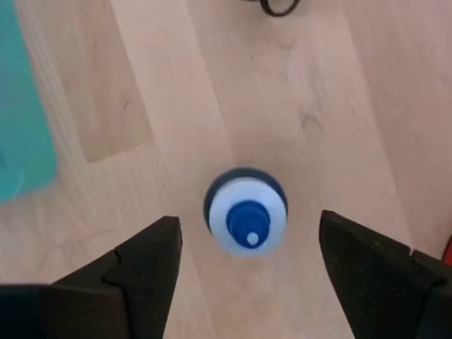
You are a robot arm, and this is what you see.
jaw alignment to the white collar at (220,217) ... 0.01 m left, 0.01 m up
